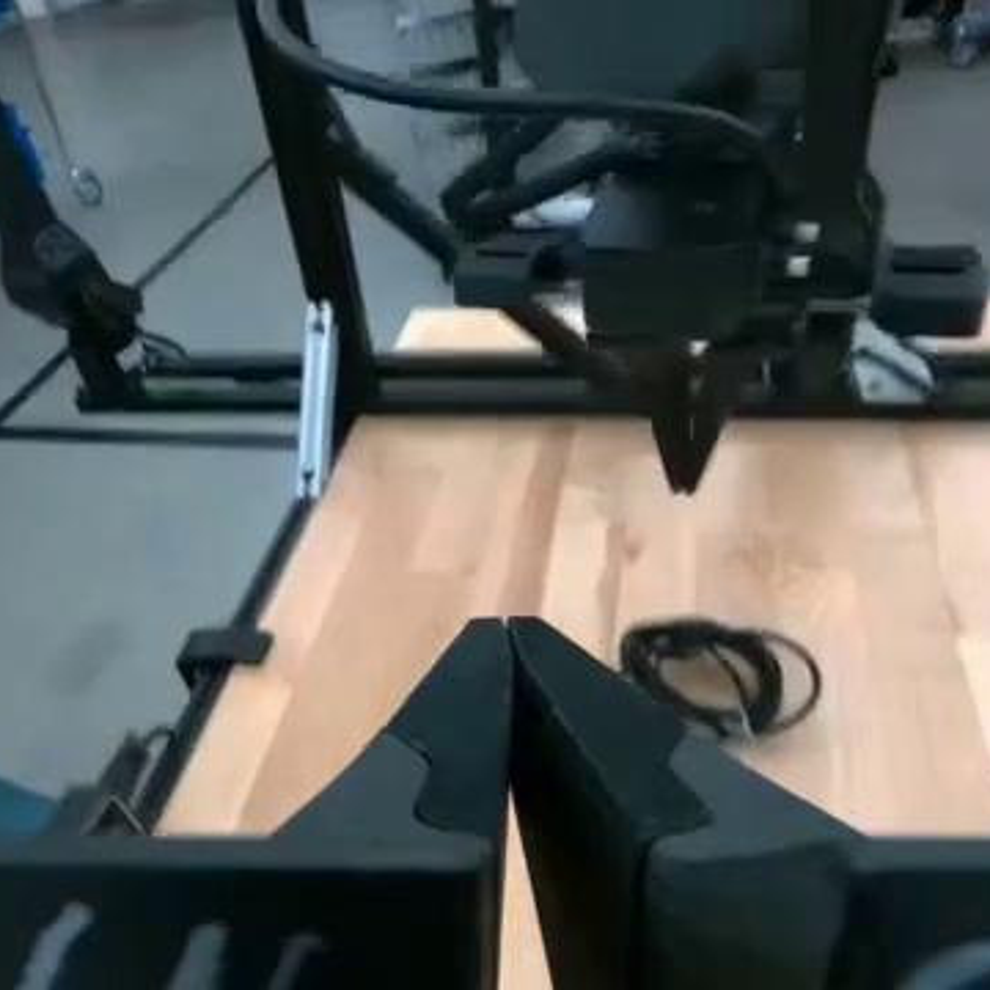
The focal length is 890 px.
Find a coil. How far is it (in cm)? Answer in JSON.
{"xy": [719, 675], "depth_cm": 49.1}
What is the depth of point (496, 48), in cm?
245.6
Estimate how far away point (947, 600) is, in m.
0.506
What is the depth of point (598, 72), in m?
0.246
